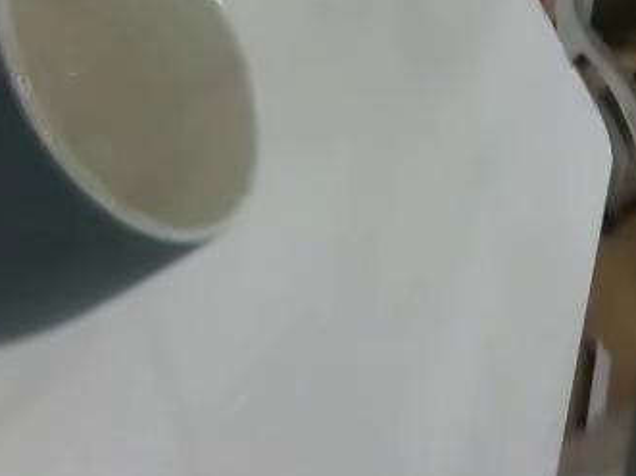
Input: closest to cam between point [294, 225] and point [473, 419]?
Output: Point [294, 225]
Input: Tell me how far into the scene point [544, 365] sits, measured from the camera. Answer in centimeters.
Output: 60.2 centimetres
Input: Need to know how much deeper point [517, 217] is than point [33, 302]. Answer in centimeters.
Output: 37.9 centimetres
Input: Measure the straight-line distance from point [544, 365] to point [517, 217]. Answer in centimeters.
Output: 8.2 centimetres
